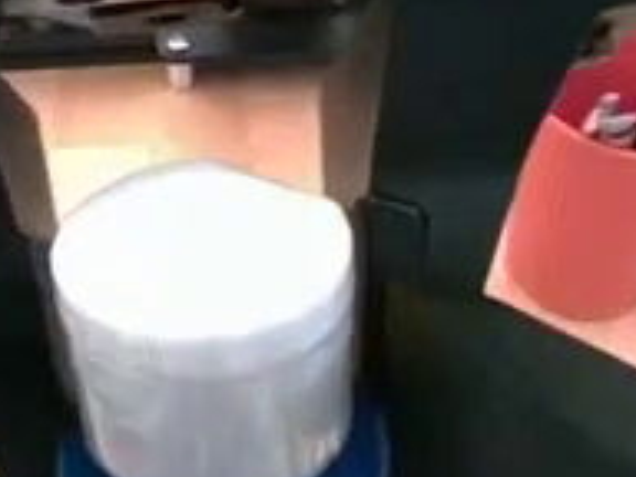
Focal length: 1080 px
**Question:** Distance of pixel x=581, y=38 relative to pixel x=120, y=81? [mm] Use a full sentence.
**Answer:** Taking depth into account, pixel x=120, y=81 and pixel x=581, y=38 are 449 millimeters apart.

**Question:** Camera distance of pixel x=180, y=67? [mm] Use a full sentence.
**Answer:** From where the picture was taken, pixel x=180, y=67 is about 529 millimeters away.

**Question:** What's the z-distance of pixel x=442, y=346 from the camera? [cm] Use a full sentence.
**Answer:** The distance between the lens and pixel x=442, y=346 is 10 centimeters.

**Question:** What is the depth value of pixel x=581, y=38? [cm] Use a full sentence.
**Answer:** Pixel x=581, y=38 has a depth from the camera of 11 centimeters.

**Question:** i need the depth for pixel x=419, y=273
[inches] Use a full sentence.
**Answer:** Measured from the camera, pixel x=419, y=273 is 4 inches away.

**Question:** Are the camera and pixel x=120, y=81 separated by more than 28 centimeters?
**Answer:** yes

